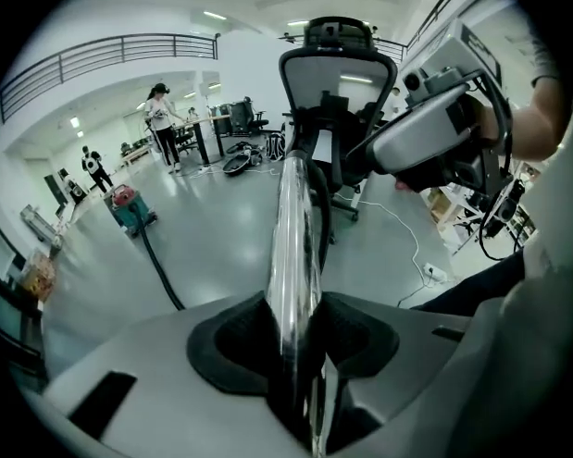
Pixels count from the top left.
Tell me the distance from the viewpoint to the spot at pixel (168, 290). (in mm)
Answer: It's about 732 millimeters away.
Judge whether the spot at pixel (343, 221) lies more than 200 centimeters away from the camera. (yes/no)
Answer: No
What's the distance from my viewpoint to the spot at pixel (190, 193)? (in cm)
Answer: About 152.2 centimeters.
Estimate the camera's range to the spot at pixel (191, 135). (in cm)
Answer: Approximately 269.3 centimeters.
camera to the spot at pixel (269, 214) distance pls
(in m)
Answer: About 1.236 meters from the camera.
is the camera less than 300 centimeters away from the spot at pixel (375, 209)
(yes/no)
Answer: Yes
